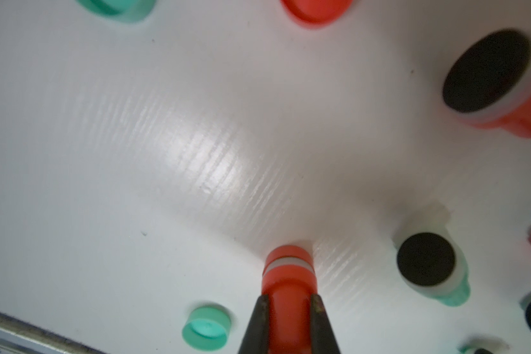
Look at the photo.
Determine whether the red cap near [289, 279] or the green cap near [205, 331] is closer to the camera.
the red cap
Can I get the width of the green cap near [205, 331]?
26mm
